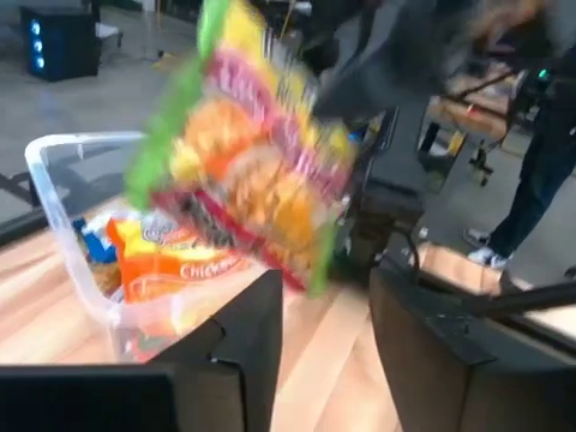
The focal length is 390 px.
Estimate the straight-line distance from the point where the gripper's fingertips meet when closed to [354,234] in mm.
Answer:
408

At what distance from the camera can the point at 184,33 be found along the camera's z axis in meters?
5.134

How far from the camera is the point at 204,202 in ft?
0.582

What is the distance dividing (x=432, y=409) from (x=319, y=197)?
14.6cm

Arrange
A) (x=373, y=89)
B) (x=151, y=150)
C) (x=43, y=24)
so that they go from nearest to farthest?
(x=151, y=150) < (x=373, y=89) < (x=43, y=24)

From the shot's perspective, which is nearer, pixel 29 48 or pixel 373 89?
pixel 373 89

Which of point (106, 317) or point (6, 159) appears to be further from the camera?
point (6, 159)

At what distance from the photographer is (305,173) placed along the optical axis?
202 mm

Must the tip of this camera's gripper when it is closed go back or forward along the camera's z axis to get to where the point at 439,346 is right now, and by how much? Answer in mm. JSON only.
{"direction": "back", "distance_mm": 43}

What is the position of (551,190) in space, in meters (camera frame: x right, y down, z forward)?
(1.265, -0.124, 1.824)

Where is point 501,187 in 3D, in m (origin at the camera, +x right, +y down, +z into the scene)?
(1.766, -0.233, 3.169)

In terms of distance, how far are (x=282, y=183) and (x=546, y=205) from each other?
212.4cm

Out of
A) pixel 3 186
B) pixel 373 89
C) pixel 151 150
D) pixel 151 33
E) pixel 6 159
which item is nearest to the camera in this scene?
pixel 151 150

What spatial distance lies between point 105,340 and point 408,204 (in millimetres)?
356

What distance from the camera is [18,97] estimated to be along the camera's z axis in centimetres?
279.0

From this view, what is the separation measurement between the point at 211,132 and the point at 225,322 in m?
0.118

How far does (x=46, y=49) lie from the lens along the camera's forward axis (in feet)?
9.858

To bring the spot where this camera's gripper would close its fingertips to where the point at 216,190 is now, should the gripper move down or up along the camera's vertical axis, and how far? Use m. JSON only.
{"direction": "up", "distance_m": 0.032}

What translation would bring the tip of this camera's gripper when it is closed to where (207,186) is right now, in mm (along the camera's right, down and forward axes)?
(-49, -33, 66)

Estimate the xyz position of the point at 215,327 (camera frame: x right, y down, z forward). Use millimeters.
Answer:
(-13, 20, 71)

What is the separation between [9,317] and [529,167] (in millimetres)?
2077

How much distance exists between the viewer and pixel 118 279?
13.67 inches

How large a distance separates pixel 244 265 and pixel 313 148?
0.154 m

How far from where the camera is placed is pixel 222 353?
0.061 metres

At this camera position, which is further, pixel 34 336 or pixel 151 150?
pixel 34 336

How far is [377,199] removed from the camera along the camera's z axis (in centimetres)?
45.5

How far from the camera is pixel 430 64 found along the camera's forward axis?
215 mm
